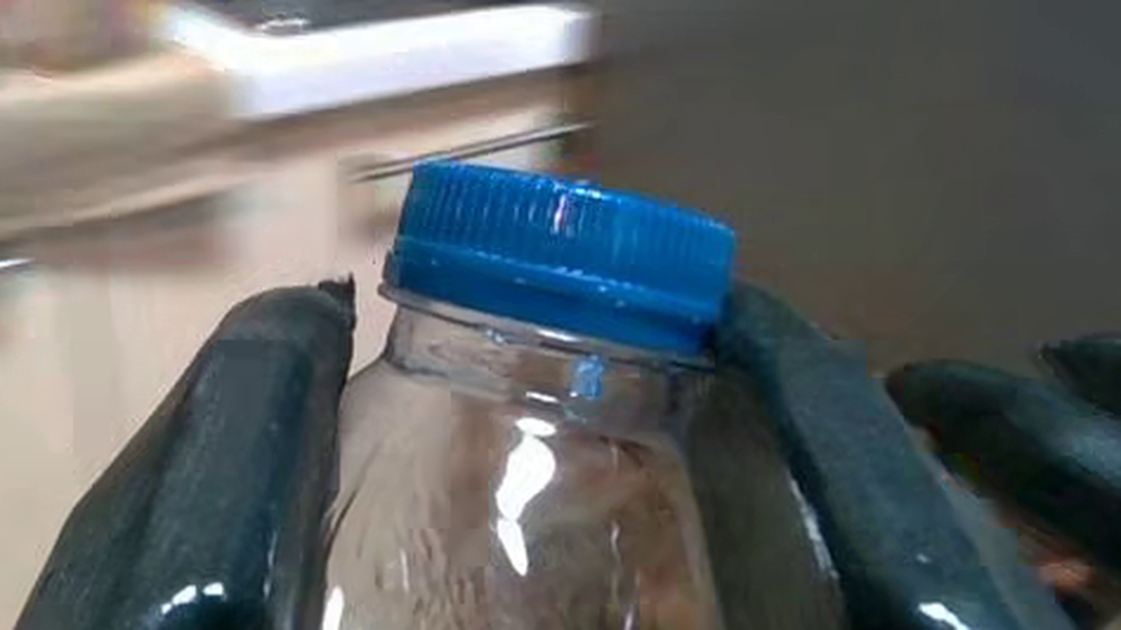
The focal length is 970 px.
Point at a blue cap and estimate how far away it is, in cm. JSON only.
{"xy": [546, 251], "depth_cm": 8.6}
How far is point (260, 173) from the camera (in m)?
0.65
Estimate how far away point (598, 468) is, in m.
0.09
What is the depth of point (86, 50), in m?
0.57
